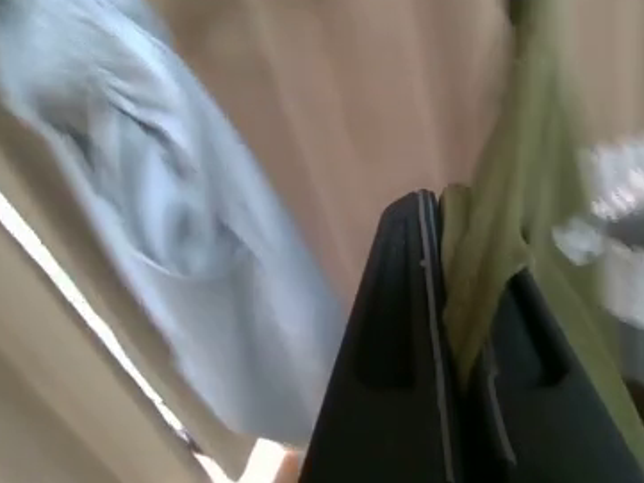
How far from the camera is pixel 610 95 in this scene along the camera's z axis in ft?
4.01

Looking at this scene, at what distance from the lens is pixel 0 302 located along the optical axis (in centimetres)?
81.7

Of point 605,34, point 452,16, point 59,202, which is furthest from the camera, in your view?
point 605,34

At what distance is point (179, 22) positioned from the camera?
2.451ft

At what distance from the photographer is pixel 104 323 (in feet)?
2.83

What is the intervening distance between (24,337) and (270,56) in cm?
51.9

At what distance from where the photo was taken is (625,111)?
1.28 meters

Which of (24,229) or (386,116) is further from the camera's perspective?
(386,116)

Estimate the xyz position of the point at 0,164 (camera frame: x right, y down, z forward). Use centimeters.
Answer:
(-36.0, -8.7, 70.0)

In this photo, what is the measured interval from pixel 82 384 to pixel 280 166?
44.3 centimetres

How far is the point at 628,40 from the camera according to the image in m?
1.17

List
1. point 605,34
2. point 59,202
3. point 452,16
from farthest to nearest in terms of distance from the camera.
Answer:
point 605,34, point 452,16, point 59,202

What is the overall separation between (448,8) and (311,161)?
326 mm

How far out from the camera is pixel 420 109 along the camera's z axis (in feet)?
3.18

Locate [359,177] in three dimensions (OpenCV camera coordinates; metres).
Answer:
(0.061, -0.107, 0.978)

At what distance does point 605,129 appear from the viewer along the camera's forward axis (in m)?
1.27

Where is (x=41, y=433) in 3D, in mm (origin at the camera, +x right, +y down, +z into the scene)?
(-427, 296, 946)

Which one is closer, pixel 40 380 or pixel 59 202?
pixel 59 202

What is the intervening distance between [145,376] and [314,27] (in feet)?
1.92

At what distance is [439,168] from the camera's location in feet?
3.42

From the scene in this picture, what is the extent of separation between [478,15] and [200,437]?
863 millimetres

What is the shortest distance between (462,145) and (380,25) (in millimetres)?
282

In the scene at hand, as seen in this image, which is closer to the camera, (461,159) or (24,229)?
(24,229)
